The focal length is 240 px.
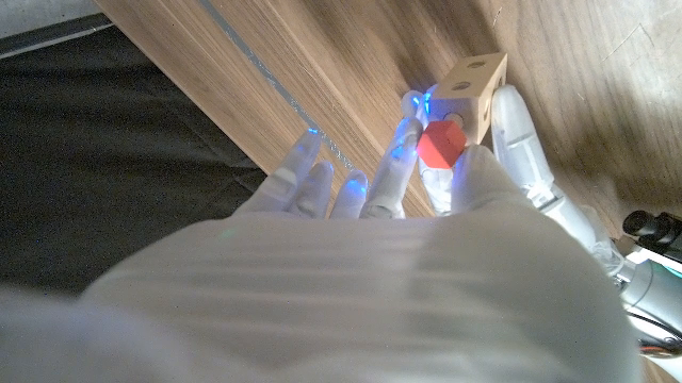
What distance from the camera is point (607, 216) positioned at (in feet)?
0.915

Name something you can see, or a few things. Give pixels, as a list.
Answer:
- light wooden block [474, 85]
- screw [439, 144]

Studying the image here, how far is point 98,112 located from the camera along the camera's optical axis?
0.445m

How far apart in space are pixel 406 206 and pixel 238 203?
38.5 centimetres

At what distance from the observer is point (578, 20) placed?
190 mm

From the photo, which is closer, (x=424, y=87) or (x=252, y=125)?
(x=424, y=87)

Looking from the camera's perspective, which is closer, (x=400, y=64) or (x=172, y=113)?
(x=400, y=64)

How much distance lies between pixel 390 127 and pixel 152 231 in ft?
1.570

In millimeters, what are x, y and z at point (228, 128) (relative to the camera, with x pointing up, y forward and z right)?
(151, 539, -267)

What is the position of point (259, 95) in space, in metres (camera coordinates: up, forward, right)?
(0.171, 0.419, -0.153)

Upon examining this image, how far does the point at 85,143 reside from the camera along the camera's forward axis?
42.8 centimetres

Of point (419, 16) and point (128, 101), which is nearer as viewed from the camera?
point (419, 16)

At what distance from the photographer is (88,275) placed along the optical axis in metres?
0.400

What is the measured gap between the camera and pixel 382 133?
1.158ft

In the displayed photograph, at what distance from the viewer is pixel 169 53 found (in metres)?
0.457

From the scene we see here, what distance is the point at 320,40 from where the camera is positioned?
30.1 centimetres

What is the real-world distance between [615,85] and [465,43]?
5.09 inches

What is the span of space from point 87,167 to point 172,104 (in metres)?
0.185
